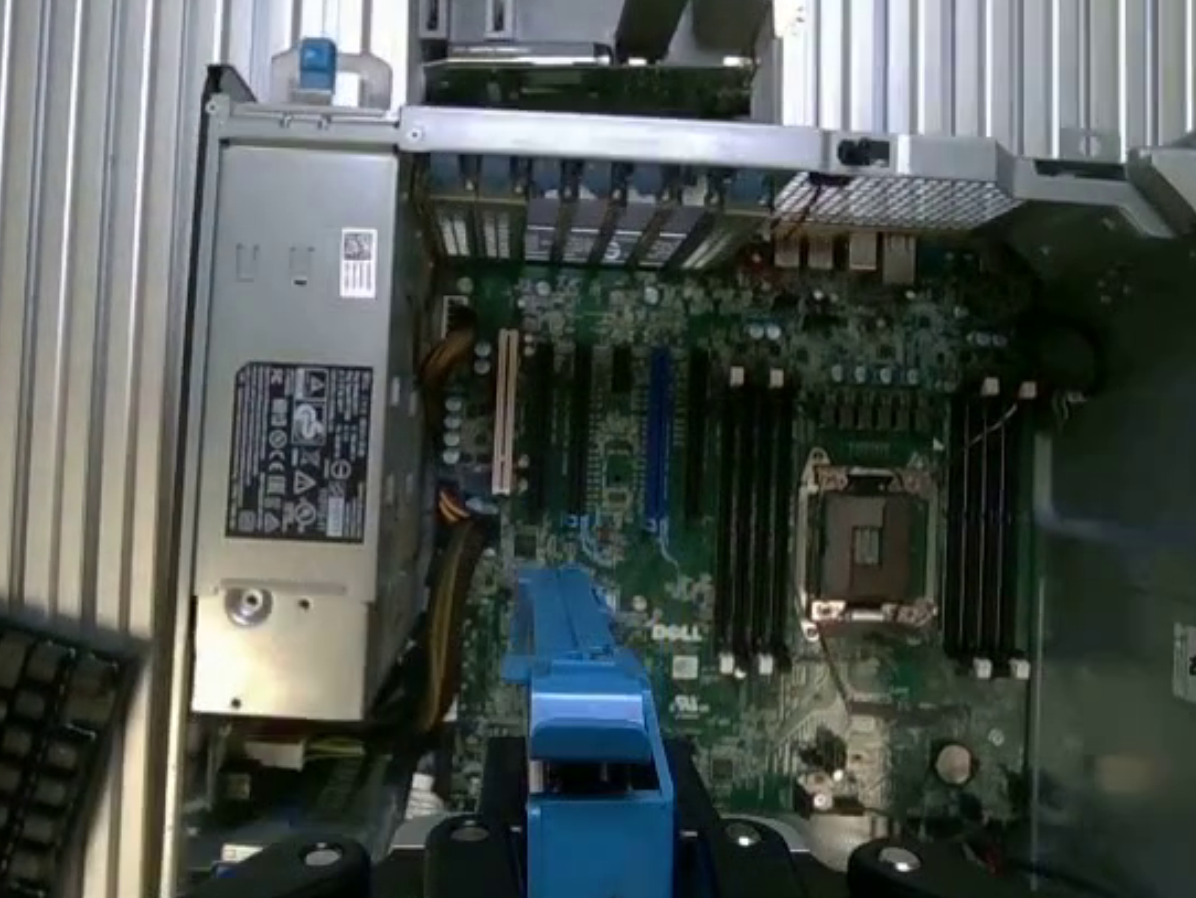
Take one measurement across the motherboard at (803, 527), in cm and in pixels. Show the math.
Physical span ≈ 31.6 cm
Edges: (447, 518), (1032, 533)
Span in the image = √((1032 - 447)² + (533 - 518)²) = 585 px
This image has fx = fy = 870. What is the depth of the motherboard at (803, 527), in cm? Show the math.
Depth = focal length · physical span / span in the image = 870 · 31.6 / 585 = 47.0 cm
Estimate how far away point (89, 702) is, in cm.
45.4
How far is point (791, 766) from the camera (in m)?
0.463
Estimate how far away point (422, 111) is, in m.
0.318
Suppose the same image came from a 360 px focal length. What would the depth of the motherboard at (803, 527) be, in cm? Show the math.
Depth = focal length · physical span / span in the image = 360 · 31.6 / 585 = 19.4 cm
